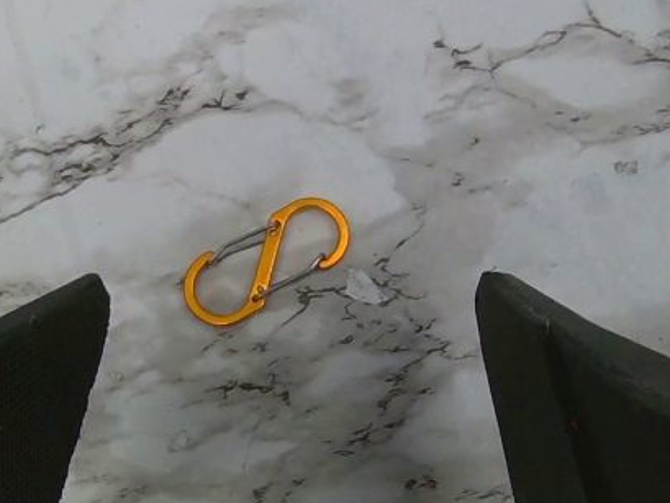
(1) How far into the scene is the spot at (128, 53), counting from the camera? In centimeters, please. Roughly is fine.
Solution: 20 cm.
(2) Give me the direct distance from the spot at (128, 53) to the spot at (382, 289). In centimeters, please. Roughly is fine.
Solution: 11 cm.
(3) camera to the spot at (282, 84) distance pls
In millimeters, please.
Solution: 202 mm.
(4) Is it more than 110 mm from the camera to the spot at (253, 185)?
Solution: Yes.
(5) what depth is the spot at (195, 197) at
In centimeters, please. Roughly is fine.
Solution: 19 cm.
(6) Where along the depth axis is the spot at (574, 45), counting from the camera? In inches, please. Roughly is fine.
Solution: 8 in.
